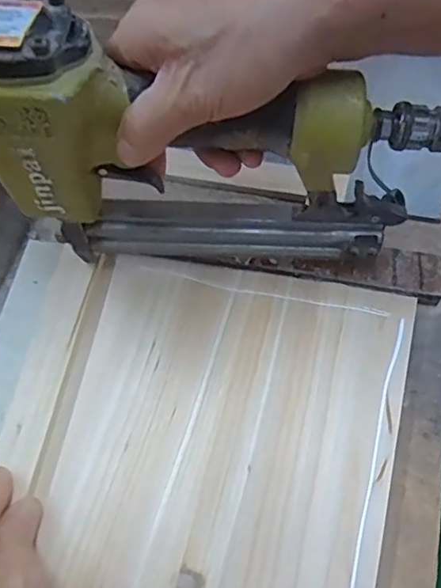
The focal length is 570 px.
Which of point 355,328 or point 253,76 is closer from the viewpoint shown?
point 253,76

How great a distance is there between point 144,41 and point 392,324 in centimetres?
23.0

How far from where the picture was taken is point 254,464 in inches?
13.29

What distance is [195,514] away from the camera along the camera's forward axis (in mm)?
328

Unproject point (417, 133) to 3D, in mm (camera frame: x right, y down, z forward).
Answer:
(103, -84, 294)

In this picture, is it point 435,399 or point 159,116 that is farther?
point 435,399

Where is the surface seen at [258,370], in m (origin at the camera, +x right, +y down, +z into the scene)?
(0.025, 0.051, 0.369)

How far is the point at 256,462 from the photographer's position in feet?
1.109

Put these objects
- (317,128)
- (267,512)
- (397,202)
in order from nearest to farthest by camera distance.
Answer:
(317,128) < (267,512) < (397,202)

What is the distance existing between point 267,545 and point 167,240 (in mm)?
197

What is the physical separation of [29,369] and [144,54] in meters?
0.210

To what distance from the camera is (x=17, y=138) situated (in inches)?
11.12

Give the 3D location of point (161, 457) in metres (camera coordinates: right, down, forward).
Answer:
(-0.035, 0.099, 0.342)

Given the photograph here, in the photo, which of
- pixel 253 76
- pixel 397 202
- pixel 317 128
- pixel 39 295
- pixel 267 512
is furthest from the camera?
pixel 39 295

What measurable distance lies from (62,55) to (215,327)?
190mm

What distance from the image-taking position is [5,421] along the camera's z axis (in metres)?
0.354

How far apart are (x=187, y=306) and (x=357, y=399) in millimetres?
133

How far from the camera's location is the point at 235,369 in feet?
1.216

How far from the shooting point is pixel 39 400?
364mm

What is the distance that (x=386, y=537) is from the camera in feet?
1.039

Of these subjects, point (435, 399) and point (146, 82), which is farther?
point (435, 399)

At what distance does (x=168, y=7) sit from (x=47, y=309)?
21.5 cm

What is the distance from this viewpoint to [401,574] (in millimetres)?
307
